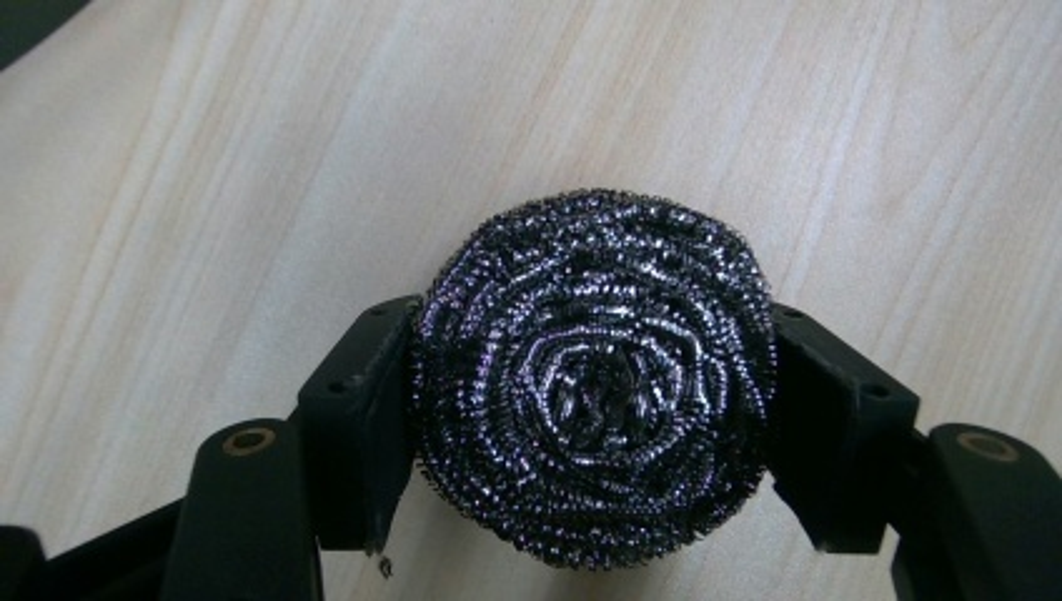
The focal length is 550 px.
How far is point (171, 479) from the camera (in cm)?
11.6
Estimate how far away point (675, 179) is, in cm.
12.1
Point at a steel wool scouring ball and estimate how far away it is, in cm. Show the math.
Position in the image: (594, 339)
Edges: (594, 191), (594, 567)
Size in the image = 567 - 191 = 376 px
Real size ~ 5.6 cm
Depth = focal length * real size / size in the image = 550 * 5.6 / 376 = 8.2 cm
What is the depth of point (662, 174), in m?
0.12
